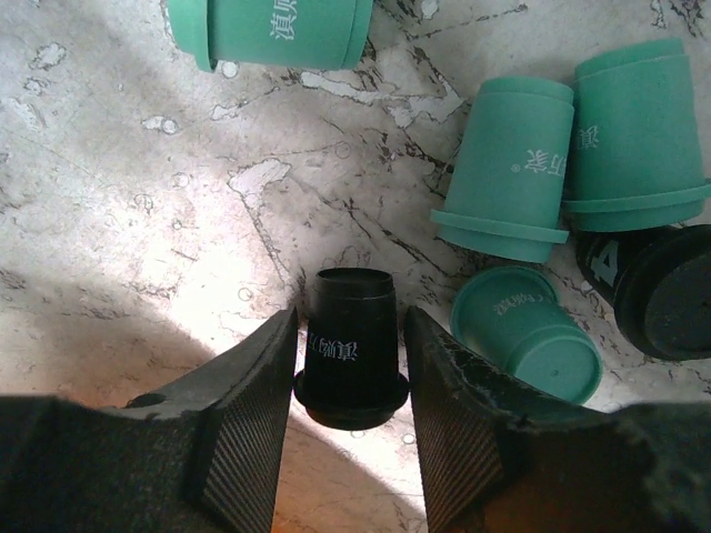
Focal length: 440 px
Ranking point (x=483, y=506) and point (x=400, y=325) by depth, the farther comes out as point (x=400, y=325).
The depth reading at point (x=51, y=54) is 0.122 m.
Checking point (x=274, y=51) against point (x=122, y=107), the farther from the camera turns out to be point (x=122, y=107).
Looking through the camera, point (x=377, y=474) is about 0.178 m away.
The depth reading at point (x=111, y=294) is 0.149 m.
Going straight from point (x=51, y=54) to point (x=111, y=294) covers 0.075 m.
